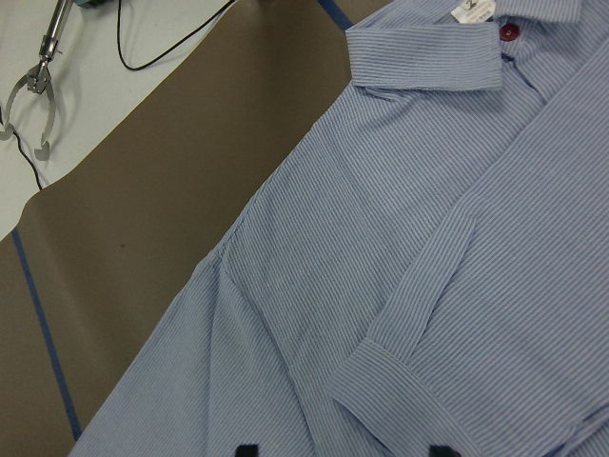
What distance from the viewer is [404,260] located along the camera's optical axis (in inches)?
11.73

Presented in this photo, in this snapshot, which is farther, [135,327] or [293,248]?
[135,327]

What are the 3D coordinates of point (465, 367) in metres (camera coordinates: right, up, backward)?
(0.097, -0.086, -0.268)

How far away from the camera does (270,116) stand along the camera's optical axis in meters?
0.369

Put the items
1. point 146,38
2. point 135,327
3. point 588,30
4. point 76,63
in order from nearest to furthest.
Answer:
point 588,30
point 135,327
point 146,38
point 76,63

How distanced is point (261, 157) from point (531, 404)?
10.09 inches

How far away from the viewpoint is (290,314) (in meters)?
0.325

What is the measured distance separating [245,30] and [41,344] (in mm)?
358

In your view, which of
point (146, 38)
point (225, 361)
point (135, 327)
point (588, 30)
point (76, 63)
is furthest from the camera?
point (76, 63)

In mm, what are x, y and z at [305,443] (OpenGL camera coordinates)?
(0, -149, -302)

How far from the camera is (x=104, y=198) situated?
433 millimetres

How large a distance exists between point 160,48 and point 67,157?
0.207 metres

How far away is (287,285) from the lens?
1.086ft

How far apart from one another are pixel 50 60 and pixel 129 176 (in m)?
0.358

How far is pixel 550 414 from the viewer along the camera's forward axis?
241 millimetres

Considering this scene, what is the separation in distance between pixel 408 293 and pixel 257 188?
0.149 meters

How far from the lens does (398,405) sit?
0.274 meters

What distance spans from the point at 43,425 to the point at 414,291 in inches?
14.42

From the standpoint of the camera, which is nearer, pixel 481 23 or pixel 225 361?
pixel 481 23

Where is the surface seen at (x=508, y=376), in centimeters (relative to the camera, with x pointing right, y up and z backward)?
(11.8, -8.7, -25.5)

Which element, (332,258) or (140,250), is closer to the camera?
(332,258)

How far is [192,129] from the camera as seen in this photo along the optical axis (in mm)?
403

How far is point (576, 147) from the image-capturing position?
0.874ft
